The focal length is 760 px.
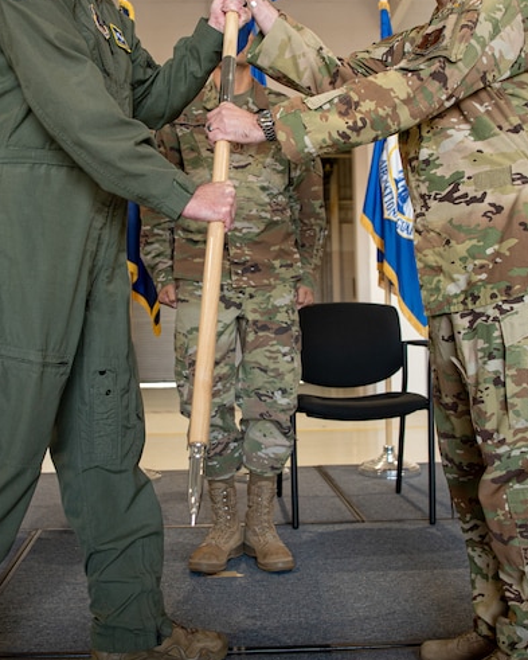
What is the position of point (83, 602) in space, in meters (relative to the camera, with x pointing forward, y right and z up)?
(2.16, -0.50, -0.75)

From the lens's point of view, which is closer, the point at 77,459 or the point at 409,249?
the point at 77,459

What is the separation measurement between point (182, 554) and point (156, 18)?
246 inches

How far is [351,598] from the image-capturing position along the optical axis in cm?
218

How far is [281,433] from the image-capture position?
2545mm

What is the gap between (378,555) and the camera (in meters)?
2.57

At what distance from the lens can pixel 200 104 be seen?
2.58 metres

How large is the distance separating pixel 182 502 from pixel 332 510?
680mm

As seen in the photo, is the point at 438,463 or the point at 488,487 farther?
the point at 438,463

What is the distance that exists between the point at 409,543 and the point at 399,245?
2114 millimetres

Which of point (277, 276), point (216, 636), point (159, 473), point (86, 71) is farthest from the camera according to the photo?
point (159, 473)

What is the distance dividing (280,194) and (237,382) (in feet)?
2.14

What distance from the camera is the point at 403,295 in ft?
14.6

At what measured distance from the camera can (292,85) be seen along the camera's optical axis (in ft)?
6.13

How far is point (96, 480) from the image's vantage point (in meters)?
1.66

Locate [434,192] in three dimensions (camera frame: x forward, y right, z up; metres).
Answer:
(1.61, 0.37, 0.29)

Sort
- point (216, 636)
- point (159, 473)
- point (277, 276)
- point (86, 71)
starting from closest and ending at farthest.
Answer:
point (86, 71), point (216, 636), point (277, 276), point (159, 473)

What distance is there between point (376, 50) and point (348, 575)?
153 cm

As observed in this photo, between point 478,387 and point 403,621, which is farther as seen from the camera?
point 403,621

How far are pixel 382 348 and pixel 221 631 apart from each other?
1925 millimetres

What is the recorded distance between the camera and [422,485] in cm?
371

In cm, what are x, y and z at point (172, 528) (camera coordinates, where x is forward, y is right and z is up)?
(294, -35, -75)

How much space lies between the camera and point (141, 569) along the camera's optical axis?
1.70 m
